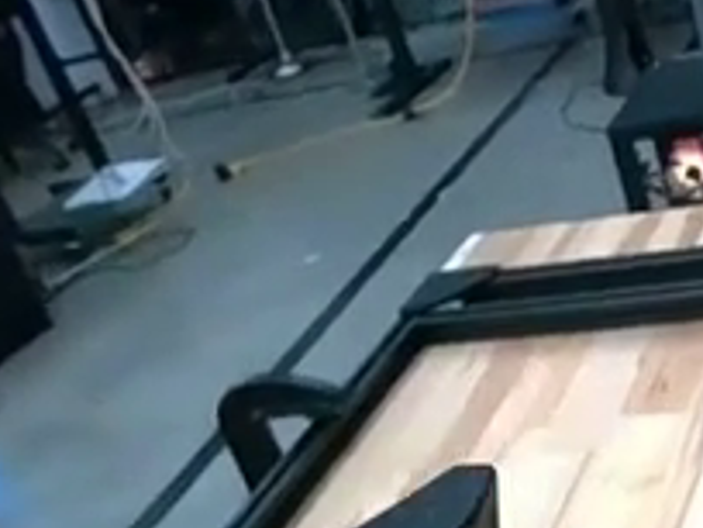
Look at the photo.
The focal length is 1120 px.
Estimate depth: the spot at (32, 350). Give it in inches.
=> The spot at (32, 350) sits 155.4 in from the camera.
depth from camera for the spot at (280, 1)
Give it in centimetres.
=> The distance between the lens and the spot at (280, 1) is 589.8 cm.
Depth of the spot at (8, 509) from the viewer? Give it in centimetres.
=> The z-distance from the camera to the spot at (8, 509) is 294.4 cm.
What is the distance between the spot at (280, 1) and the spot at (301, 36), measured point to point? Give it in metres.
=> The 3D distance between the spot at (280, 1) and the spot at (301, 36) comes to 0.196 m.
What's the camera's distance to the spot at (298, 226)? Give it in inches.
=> The camera is separated from the spot at (298, 226) by 165.5 in.
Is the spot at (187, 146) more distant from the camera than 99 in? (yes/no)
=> yes
